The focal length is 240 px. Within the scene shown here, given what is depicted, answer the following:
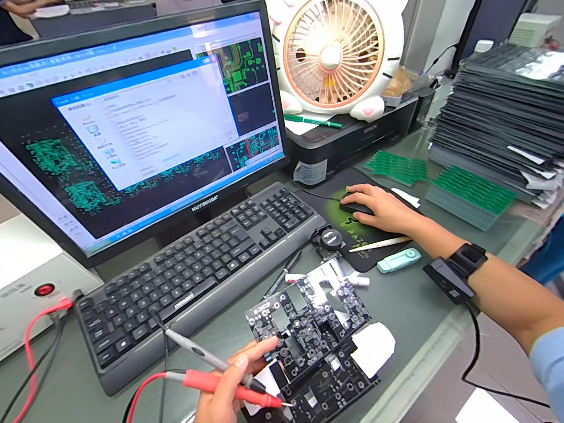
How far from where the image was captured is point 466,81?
499 millimetres

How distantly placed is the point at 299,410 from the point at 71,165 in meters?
0.437

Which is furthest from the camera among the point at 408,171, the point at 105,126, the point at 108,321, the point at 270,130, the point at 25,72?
the point at 408,171

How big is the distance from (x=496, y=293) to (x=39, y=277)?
2.182 feet

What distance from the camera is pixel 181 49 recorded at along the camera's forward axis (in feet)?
1.141

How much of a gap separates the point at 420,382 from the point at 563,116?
484 mm

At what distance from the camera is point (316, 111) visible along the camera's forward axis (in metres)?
0.579

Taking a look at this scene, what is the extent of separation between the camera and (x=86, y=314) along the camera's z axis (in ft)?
1.235

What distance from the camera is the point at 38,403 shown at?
33.6cm

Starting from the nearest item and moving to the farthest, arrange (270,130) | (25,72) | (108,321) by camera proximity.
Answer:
(25,72), (108,321), (270,130)

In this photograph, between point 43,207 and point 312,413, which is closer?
point 312,413

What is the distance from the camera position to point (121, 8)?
1941 millimetres

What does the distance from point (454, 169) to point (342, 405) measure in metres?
0.499

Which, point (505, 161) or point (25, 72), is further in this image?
point (505, 161)

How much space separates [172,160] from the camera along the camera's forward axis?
411 mm

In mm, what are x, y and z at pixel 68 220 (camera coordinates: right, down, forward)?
(-318, 13, 360)

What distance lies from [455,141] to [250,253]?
1.746ft

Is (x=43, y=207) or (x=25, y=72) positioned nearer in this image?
(x=25, y=72)

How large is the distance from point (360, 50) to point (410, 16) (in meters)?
1.319

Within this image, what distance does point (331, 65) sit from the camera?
48.2 cm

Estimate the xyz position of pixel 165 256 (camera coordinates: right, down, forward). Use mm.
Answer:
(-210, 81, 436)

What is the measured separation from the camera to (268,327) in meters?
0.319

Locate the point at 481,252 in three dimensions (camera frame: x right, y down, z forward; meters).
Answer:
(0.309, 0.064, 0.376)
